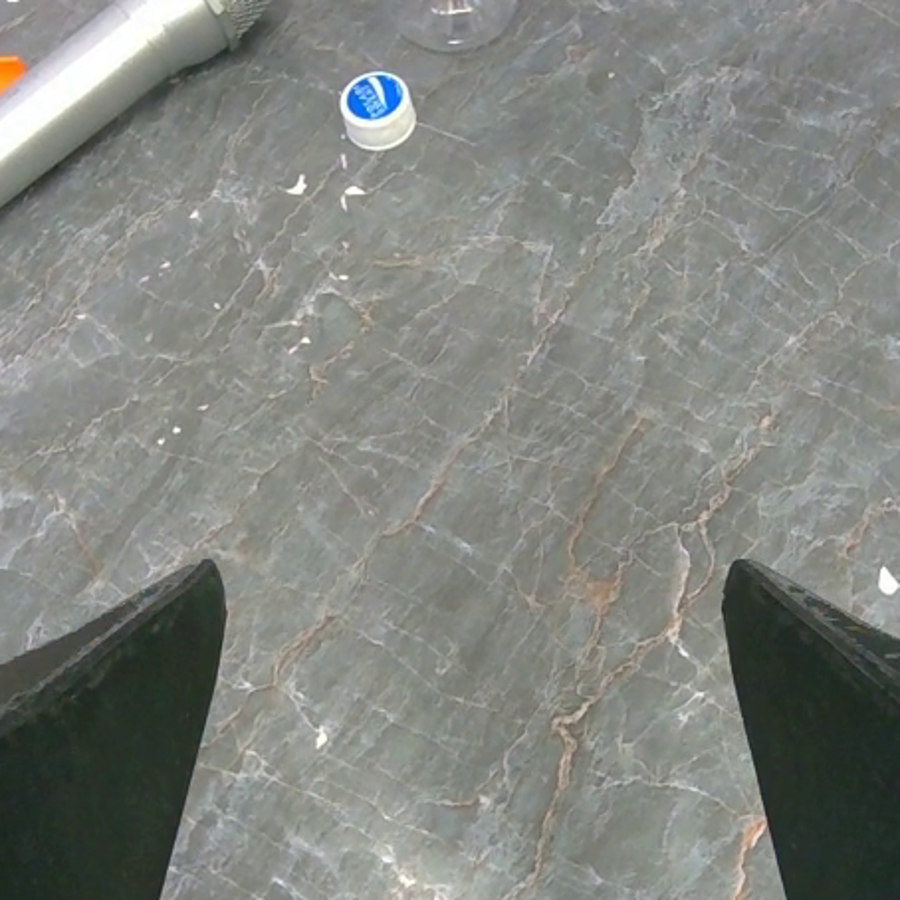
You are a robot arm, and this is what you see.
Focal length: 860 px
[request] to reach the white cap do the jaws go right? (Y/N)
[reply] N
[request] How far is the silver cylinder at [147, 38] from where the fingertips are? Give it in cm.
[reply] 32.9 cm
[request] how far do the fingers have to go forward to get to the white cap
Give it in cm.
[reply] 27.0 cm
